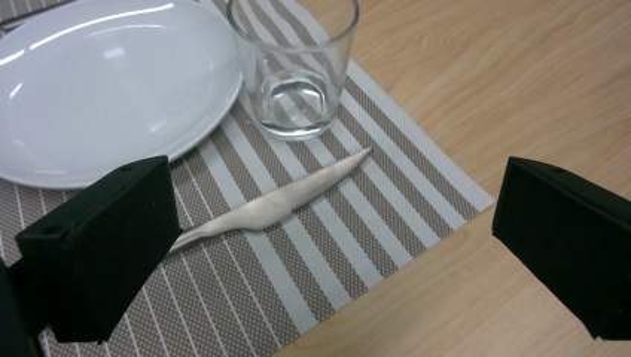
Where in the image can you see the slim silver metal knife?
(276, 200)

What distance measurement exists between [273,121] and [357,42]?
5.37 inches

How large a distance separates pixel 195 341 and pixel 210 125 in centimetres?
13.3

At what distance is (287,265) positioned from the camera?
0.190m

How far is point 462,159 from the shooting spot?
23.2 cm

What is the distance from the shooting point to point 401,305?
18.1cm

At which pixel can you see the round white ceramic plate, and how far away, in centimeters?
[95, 82], 25.7 centimeters

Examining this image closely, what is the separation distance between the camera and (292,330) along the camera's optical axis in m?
0.172

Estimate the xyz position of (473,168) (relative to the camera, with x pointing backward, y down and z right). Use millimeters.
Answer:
(-229, -6, 114)

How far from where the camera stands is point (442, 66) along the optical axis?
0.925 ft

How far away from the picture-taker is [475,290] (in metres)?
0.186

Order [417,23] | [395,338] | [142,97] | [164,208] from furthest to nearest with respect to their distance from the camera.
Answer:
1. [417,23]
2. [142,97]
3. [395,338]
4. [164,208]

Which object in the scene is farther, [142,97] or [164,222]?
[142,97]

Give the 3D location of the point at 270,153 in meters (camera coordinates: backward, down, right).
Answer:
(-0.230, -0.017, -0.031)

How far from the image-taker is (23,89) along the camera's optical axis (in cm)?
24.8

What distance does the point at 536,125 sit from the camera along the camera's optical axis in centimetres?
25.1

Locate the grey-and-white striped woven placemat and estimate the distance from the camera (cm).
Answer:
(350,246), 19.7 cm

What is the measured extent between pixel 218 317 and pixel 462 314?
13.5 cm

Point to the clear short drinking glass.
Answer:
[293, 63]

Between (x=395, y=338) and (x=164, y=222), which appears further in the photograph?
(x=395, y=338)

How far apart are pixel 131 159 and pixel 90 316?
18.4 cm
